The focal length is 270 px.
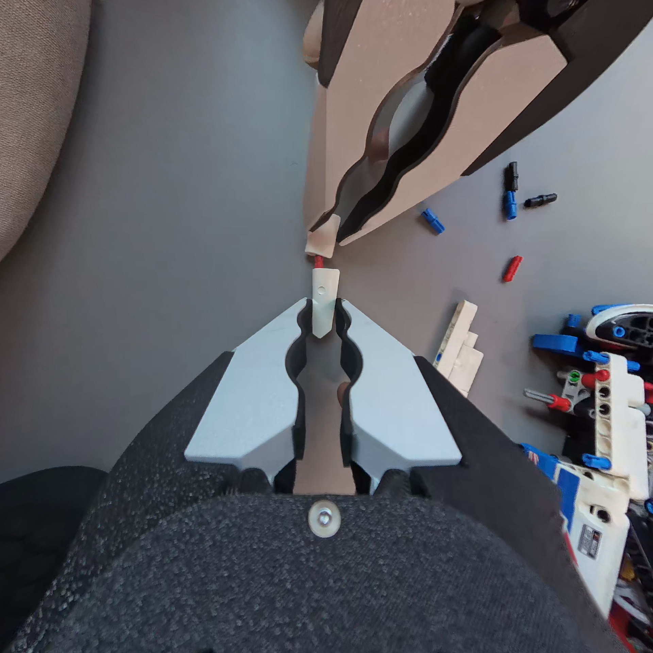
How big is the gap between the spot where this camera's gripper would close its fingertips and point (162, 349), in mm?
96

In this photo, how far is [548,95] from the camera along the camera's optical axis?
3.63 inches

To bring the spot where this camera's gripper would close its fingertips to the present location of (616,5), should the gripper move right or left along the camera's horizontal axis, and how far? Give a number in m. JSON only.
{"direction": "right", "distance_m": 0.080}

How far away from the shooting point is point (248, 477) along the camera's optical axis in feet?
0.193

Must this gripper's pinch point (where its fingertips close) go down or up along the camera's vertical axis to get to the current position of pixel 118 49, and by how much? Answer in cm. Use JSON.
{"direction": "up", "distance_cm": 13.8}

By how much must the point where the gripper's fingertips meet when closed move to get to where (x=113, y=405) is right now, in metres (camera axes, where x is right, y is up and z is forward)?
(-0.119, -0.058, 0.000)

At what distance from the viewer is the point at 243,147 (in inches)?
6.09

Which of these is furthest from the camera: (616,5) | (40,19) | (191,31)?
(191,31)

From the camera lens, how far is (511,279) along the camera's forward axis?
157 mm

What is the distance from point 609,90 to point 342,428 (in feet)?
0.819

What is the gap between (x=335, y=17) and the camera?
0.075 meters

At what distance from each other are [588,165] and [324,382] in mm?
203

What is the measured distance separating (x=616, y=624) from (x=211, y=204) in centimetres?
27.9

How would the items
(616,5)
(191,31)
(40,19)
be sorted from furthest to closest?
(191,31), (40,19), (616,5)

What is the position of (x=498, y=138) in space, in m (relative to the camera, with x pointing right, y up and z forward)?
(0.064, 0.070, 0.102)

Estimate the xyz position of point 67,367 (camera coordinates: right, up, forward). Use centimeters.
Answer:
(-14.4, -2.2, 15.2)

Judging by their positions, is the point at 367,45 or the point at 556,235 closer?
the point at 367,45

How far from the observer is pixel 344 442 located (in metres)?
0.081

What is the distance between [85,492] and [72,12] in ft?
0.775

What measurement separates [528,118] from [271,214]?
11.9 centimetres

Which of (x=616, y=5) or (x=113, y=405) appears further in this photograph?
(x=113, y=405)

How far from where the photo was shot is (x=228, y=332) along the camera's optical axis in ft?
0.511

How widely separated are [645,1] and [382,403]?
133mm

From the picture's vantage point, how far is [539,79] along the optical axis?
8.8 centimetres

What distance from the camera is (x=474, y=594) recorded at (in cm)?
4.1

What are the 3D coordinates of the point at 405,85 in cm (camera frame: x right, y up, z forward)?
(4.5, 13.7, 15.6)
